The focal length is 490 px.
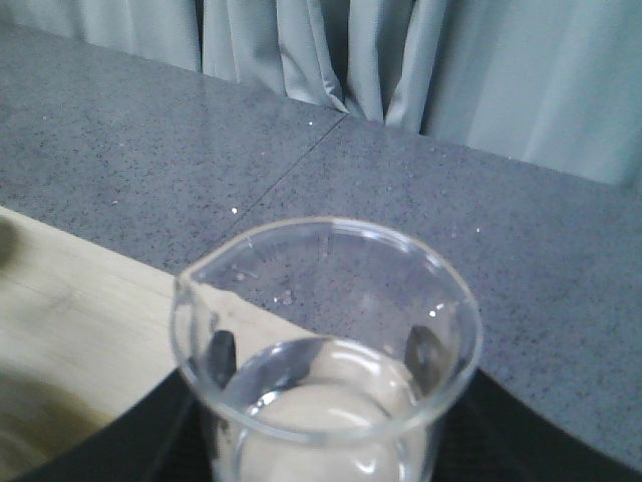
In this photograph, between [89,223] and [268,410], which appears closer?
[268,410]

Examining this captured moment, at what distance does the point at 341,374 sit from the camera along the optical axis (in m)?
0.099

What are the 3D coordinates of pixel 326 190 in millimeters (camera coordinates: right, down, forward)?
(2, -36, 439)

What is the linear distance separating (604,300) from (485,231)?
100 millimetres

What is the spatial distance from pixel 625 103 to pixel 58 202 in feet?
1.634

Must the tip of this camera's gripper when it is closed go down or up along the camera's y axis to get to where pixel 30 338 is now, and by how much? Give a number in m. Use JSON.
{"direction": "down", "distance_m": 0.025}

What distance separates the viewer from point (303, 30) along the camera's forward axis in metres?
0.531

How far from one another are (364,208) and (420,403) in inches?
12.69

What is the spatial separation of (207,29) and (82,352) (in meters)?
0.449

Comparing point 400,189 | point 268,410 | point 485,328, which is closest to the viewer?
point 268,410

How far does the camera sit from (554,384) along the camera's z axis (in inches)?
11.60

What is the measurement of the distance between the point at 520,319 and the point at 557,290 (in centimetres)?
4.9

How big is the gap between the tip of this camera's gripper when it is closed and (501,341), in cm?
23.2

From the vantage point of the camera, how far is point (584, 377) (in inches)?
11.85

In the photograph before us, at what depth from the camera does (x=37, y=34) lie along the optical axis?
675mm

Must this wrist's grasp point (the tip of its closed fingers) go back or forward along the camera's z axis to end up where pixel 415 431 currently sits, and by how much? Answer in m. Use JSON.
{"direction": "back", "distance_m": 0.021}

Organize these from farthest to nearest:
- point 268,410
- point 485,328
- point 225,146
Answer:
point 225,146, point 485,328, point 268,410

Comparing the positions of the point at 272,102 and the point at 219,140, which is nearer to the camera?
the point at 219,140

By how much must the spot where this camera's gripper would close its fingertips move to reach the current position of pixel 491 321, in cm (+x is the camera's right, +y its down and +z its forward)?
(11.0, 2.9, 21.2)

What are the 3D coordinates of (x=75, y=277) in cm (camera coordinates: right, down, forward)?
(-15.1, 2.9, 30.0)

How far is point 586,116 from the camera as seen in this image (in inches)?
18.63

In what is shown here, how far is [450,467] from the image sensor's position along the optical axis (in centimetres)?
9.0

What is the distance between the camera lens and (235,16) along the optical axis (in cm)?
55.4

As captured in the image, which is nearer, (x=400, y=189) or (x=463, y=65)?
(x=400, y=189)

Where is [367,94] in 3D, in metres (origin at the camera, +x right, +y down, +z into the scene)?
(0.048, -0.150, 0.547)

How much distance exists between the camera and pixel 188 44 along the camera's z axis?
615 mm

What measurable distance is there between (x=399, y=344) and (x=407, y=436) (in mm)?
18
